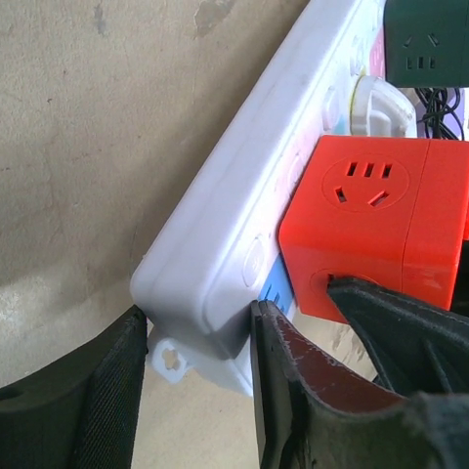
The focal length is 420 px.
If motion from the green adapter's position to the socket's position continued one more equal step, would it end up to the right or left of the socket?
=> left
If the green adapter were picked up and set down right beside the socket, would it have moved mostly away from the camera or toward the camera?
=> toward the camera
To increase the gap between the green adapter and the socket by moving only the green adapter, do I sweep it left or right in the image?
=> right
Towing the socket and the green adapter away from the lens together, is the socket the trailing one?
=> yes
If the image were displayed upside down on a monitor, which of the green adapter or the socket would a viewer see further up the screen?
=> the socket
